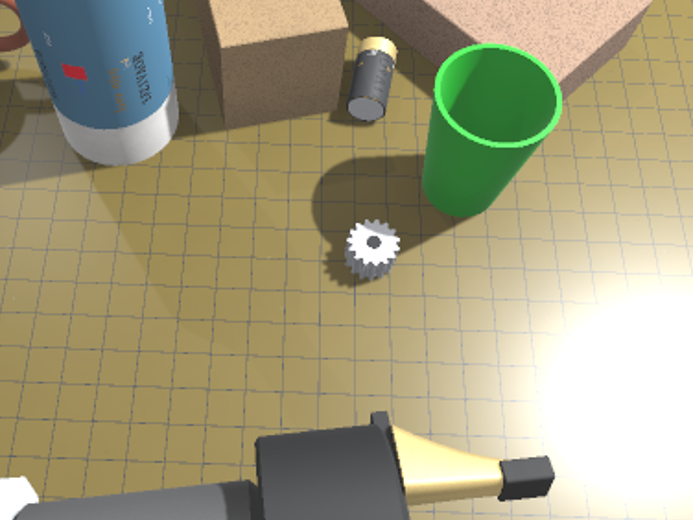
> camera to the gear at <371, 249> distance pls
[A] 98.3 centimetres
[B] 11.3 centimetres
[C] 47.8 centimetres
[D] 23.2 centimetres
C
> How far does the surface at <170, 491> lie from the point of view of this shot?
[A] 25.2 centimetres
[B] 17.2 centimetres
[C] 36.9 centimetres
A
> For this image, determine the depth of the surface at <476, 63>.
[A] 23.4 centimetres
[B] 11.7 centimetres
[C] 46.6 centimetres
C
